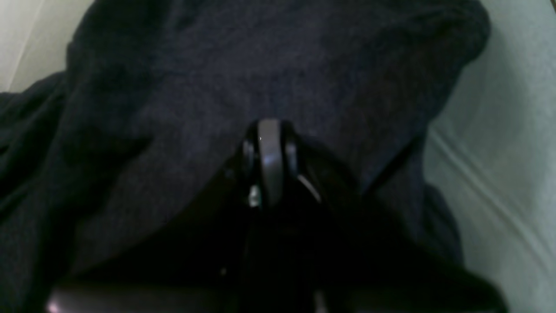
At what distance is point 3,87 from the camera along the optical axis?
0.631 feet

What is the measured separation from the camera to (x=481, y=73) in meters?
0.11

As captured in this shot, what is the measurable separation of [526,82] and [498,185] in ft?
0.15

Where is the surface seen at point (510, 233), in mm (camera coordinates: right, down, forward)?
(90, 30, 91)

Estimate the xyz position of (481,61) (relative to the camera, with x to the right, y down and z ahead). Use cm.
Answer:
(9.6, -4.5, 11.1)

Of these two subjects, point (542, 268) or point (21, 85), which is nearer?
point (542, 268)

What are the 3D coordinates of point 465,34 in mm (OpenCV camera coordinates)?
(89, -58, 112)

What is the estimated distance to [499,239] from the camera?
9.2 cm

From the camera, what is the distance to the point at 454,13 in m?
0.12

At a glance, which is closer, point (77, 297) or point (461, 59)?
point (77, 297)

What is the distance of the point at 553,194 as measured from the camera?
0.09 m

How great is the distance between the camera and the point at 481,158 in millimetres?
103

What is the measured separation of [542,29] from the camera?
10.3 cm

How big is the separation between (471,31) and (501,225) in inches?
3.49

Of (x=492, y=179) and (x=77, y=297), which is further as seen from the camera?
(x=492, y=179)

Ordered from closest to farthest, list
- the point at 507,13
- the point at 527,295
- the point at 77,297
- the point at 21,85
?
the point at 77,297 → the point at 527,295 → the point at 507,13 → the point at 21,85

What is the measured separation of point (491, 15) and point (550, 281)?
0.12 m

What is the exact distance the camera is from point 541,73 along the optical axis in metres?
0.10

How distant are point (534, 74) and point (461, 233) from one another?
7.6cm

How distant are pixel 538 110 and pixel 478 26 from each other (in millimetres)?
47

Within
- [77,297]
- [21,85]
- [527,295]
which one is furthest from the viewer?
[21,85]

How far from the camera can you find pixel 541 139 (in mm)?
94
